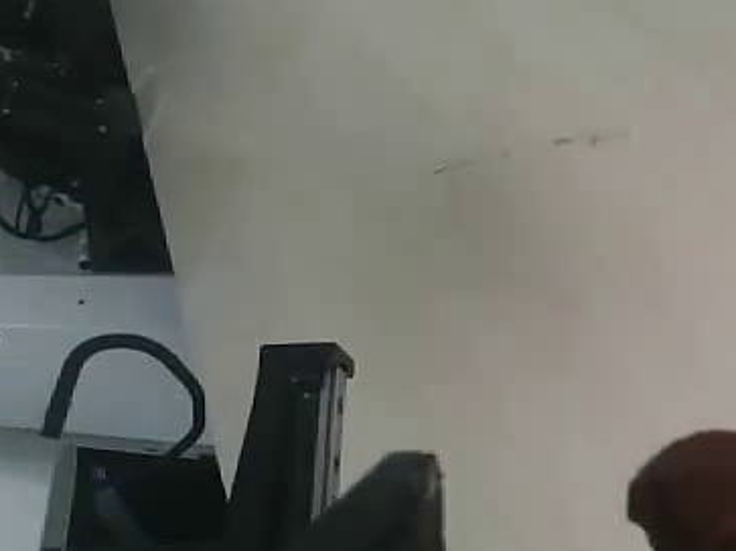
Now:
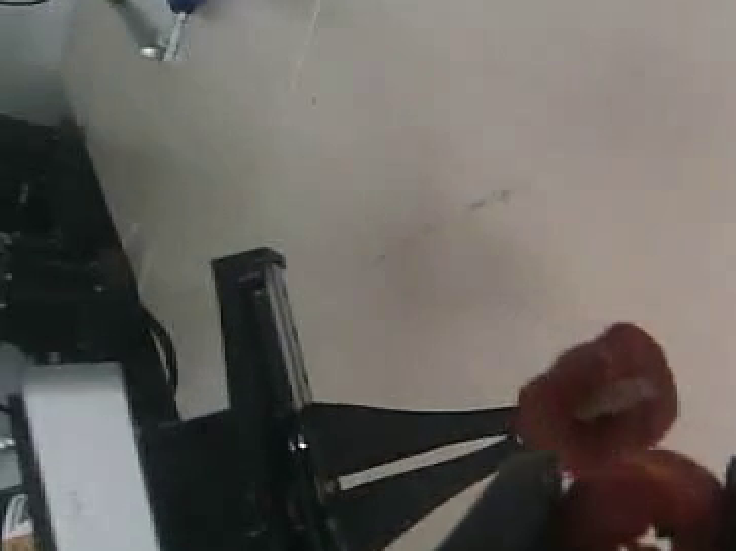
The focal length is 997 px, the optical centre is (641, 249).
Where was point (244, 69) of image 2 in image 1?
out of view
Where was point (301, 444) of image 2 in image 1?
moved
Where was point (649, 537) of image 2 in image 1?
moved
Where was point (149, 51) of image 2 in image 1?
out of view
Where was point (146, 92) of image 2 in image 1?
out of view
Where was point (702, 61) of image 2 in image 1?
out of view
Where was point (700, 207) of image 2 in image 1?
out of view
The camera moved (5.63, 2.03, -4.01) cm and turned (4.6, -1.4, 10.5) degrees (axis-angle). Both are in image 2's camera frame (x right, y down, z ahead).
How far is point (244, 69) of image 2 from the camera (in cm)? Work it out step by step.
Same point in image 1: out of view, so can't triangulate
Depth: about 98.2 cm
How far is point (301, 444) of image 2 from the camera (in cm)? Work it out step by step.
Same point in image 1: it moved, so can't triangulate
Depth: about 30.5 cm
